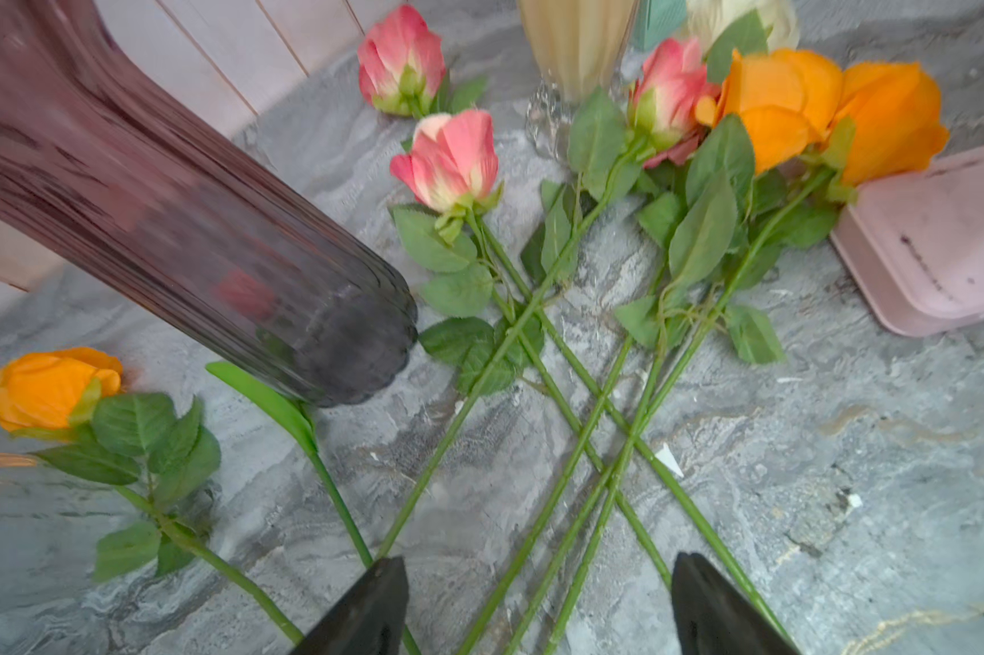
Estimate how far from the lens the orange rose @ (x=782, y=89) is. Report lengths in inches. Somewhere near 8.1 inches.
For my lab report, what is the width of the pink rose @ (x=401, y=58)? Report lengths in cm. It's about 7.8 centimeters across.
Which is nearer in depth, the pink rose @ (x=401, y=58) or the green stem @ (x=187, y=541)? The green stem is closer to the camera.
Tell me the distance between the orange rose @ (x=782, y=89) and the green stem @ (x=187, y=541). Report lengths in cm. Just about 41.9 centimeters.
